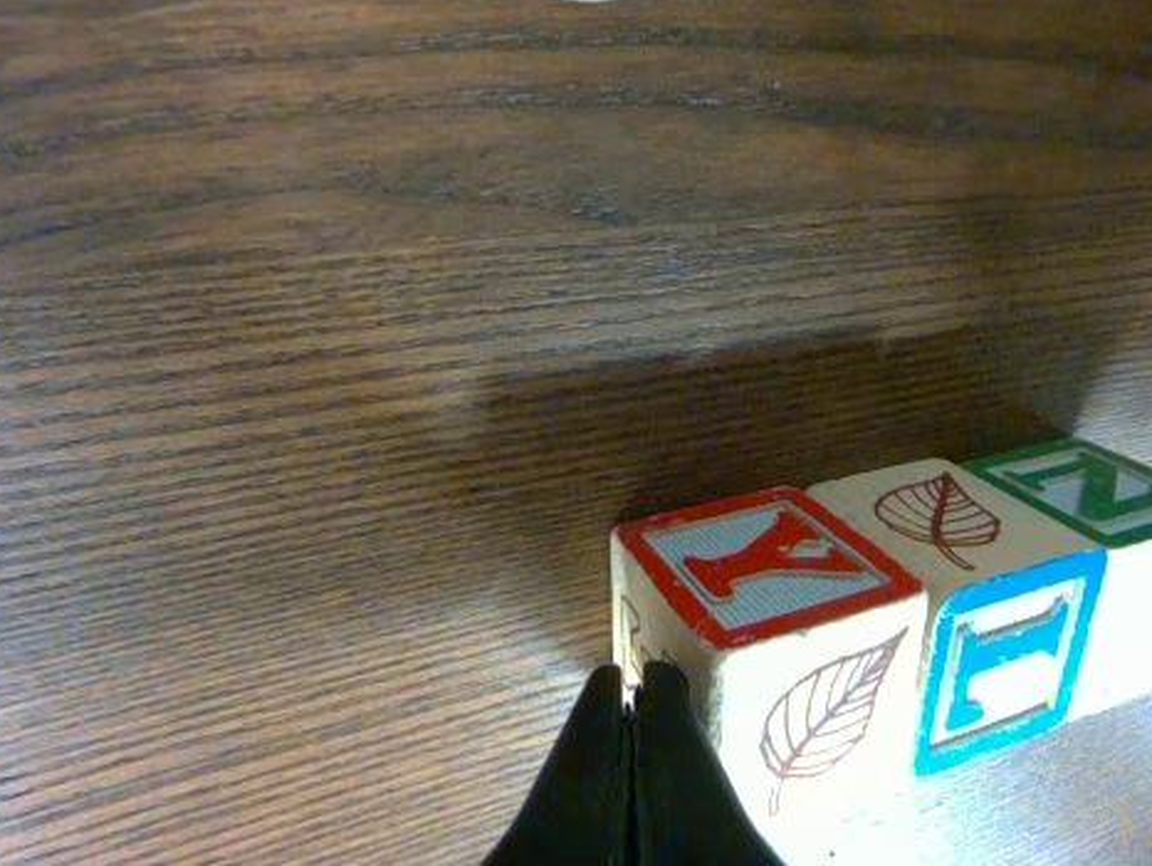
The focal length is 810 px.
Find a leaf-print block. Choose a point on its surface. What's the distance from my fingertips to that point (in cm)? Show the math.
Where the fingertips would meet: pixel (631, 707), depth ≈ 9.5 cm
Leaf-print block: pixel (1009, 570), depth ≈ 10.0 cm
Ahead = object depth - fingertip depth = 10.0 - 9.5 = 0.5 cm
Right of the fingertips ≈ 4.7 cm
Down from the fingertips ≈ -1.5 cm
Straight-line distance = √(ahead² + right² + down²) = √(0.5² + 4.7² + (-1.5)²) = 5.0 cm
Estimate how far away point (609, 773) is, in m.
0.07
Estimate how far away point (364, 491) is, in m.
0.10
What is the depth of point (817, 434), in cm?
11.9
